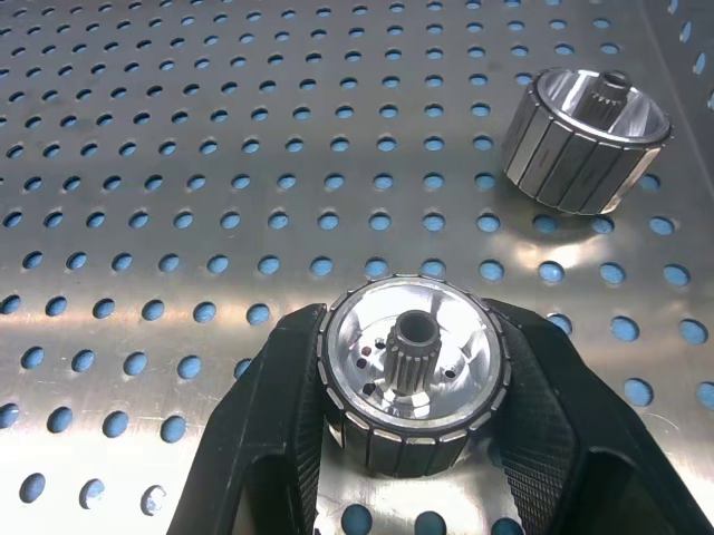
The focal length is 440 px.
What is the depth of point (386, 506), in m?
0.091
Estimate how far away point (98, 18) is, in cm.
20.5
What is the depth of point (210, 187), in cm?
14.6
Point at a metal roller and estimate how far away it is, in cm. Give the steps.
Pixel: (586, 134)
Edge pixels: (535, 197), (625, 75)
Size in pixels = √((625 − 535)² + (197 − 75)²) = 152 px
Physical size ≈ 3.8 cm
Depth = focal length × physical size / size in pixels = 440 × 3.8 / 152 = 11.0 cm
